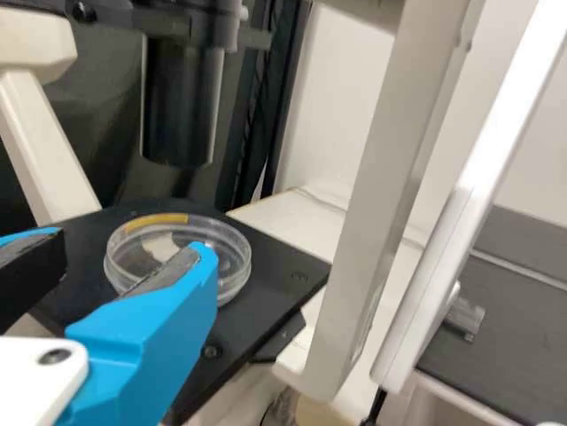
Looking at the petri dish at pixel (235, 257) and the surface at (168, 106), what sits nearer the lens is the surface at (168, 106).
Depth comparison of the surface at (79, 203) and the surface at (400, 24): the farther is the surface at (79, 203).
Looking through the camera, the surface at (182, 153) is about two hundred twenty-two millimetres away.
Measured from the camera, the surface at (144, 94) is two hundred fourteen millimetres away.
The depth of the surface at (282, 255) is three hundred seven millimetres.
